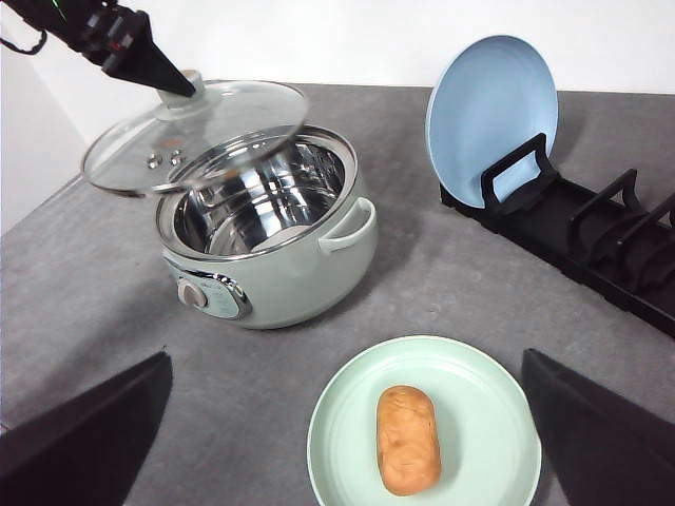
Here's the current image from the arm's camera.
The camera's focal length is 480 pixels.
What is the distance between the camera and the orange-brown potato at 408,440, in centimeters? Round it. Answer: The depth is 39 cm.
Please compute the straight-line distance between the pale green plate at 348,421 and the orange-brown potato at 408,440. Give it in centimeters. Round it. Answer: It's about 9 cm.
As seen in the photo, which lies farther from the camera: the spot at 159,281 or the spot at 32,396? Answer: I'd go with the spot at 159,281.
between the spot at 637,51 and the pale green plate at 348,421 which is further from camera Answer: Probably the spot at 637,51.
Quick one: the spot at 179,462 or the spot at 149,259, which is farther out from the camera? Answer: The spot at 149,259 is more distant.
